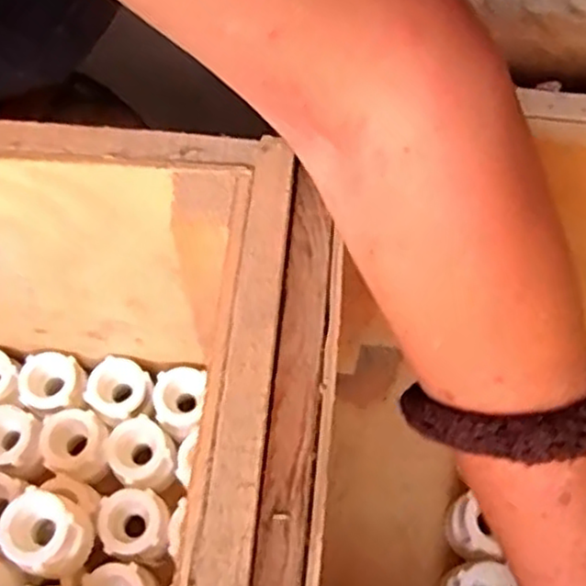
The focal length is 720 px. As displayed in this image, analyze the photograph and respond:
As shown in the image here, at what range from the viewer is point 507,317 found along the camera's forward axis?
222 mm

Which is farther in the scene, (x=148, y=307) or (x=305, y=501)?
(x=148, y=307)

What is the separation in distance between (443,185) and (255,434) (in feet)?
0.302

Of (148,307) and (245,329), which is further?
(148,307)

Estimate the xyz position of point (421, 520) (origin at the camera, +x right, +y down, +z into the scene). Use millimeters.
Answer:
(79, 141, 458)

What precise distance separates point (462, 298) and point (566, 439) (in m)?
0.057

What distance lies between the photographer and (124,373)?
0.452 meters

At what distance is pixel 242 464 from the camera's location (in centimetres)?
21.6

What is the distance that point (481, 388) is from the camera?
0.794ft

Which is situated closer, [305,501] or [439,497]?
[305,501]

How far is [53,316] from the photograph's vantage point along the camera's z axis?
401 millimetres

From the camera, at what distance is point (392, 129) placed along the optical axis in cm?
20.4

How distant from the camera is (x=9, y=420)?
444 millimetres

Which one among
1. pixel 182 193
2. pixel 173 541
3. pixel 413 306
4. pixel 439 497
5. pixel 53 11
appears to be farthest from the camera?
pixel 439 497

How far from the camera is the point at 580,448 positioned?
23.5cm

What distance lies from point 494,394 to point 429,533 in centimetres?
24.2

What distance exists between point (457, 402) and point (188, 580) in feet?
0.350

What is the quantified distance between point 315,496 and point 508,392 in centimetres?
7.2

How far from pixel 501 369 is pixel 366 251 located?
57 mm

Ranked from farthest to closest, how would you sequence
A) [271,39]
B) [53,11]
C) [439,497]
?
[439,497] > [53,11] > [271,39]

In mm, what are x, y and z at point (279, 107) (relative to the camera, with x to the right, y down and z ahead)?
(-4, -57, 220)

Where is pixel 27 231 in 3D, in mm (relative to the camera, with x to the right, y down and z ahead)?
(-117, -27, 311)

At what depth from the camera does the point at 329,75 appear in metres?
0.195
